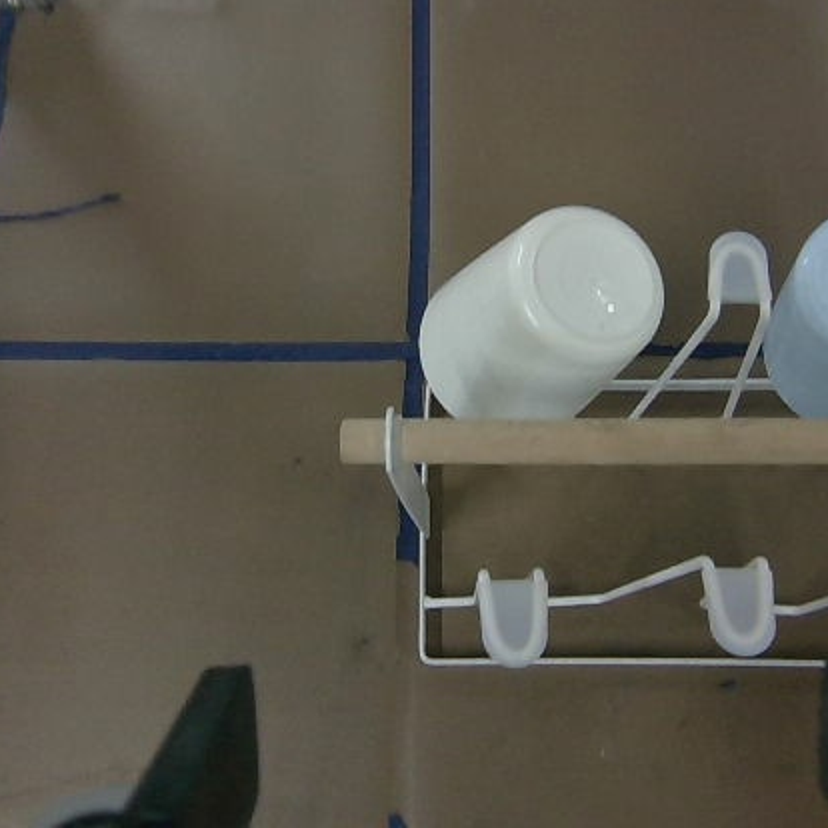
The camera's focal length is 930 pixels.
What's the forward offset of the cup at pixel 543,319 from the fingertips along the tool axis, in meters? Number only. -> 0.148
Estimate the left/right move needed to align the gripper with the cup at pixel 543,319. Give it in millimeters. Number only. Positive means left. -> -13
